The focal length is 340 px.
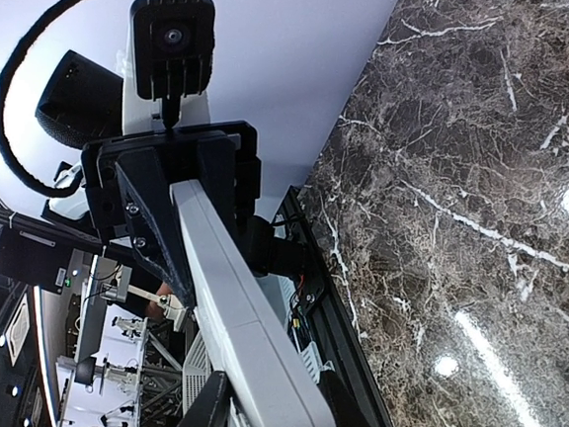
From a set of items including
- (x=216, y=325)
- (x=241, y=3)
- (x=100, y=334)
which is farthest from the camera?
(x=100, y=334)

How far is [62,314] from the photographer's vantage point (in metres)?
4.680

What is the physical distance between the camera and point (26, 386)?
3.693 meters

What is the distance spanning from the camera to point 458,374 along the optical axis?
255 millimetres

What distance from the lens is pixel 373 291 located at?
404 millimetres

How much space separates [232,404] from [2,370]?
5.536 m

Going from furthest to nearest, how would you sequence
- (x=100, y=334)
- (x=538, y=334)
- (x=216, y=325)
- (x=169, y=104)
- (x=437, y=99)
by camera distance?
(x=100, y=334) > (x=437, y=99) > (x=538, y=334) > (x=169, y=104) > (x=216, y=325)

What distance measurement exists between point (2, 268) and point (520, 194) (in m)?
1.094

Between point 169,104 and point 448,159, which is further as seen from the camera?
point 448,159

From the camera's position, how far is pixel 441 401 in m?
0.260

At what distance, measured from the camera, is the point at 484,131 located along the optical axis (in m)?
0.305

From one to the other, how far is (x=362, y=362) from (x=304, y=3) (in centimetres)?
58.6

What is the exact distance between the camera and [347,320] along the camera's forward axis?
434mm

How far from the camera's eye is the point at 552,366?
0.179 m

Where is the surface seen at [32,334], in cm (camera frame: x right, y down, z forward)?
(-386.1, 186.9, 396.4)

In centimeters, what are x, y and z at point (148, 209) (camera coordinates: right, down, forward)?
(-5.7, -0.2, 13.4)

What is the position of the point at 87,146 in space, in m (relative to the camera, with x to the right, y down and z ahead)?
(-0.105, -0.036, 0.158)

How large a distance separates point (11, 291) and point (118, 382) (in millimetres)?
2470

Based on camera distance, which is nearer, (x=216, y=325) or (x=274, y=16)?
(x=216, y=325)

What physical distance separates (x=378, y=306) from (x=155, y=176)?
324 millimetres

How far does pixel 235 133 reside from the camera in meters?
0.189

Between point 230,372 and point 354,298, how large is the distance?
0.378 metres

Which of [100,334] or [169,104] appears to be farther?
[100,334]
